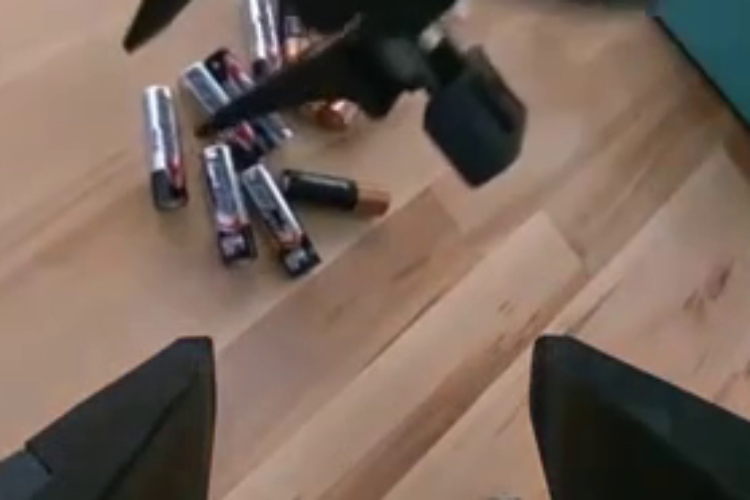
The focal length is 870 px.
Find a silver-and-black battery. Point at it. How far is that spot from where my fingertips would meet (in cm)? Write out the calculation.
Where the fingertips would meet: at (387, 380), depth ≈ 11.0 cm
Silver-and-black battery: at (168, 168), depth ≈ 34.8 cm
Ahead = object depth - fingertip depth = 34.8 - 11.0 = 23.8 cm
Right of the fingertips ≈ -6.5 cm
Down from the fingertips ≈ -4.3 cm
Total distance = √(ahead² + right² + down²) = √(23.8² + (-6.5)² + (-4.3)²) = 25.0 cm
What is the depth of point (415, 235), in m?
0.400
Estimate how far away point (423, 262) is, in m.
0.397
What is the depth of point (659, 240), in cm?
46.4
